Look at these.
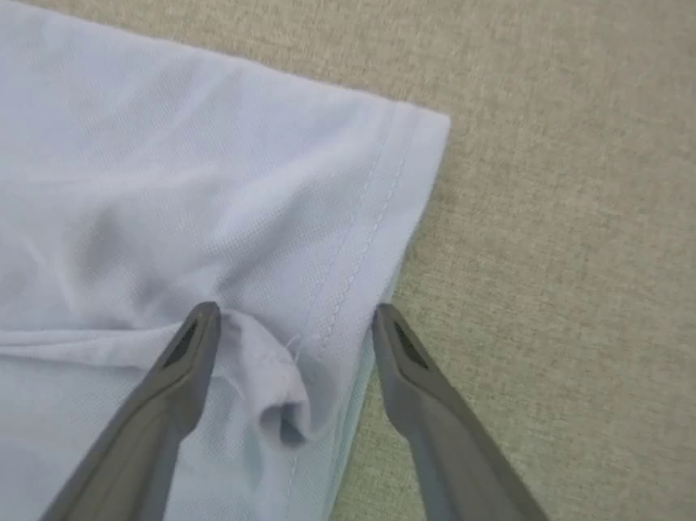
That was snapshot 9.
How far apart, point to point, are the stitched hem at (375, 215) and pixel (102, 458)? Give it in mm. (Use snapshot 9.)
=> 91
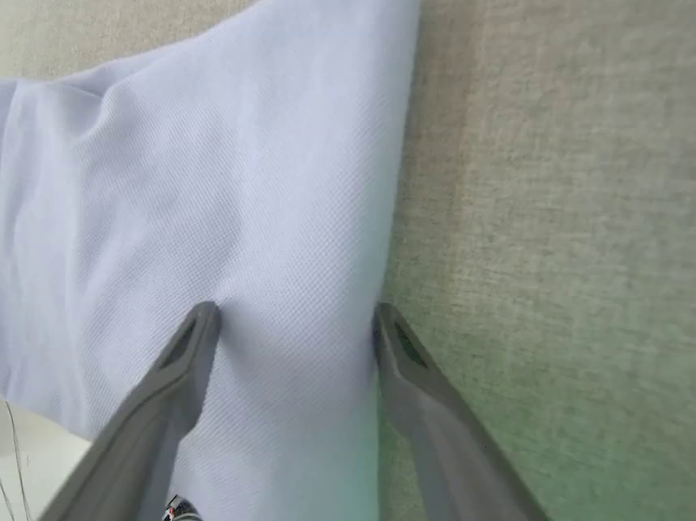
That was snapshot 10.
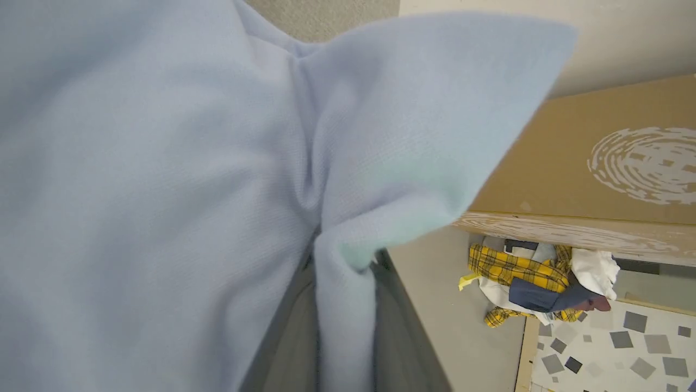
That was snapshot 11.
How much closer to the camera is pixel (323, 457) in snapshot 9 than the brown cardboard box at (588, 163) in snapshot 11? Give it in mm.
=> 292
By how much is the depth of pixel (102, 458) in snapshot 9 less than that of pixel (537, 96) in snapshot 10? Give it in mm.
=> 36
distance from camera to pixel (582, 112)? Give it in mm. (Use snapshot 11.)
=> 432
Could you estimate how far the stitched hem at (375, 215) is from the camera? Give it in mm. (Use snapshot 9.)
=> 122
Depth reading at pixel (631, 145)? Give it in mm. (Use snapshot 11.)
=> 367
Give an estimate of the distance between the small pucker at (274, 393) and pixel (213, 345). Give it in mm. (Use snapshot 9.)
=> 21
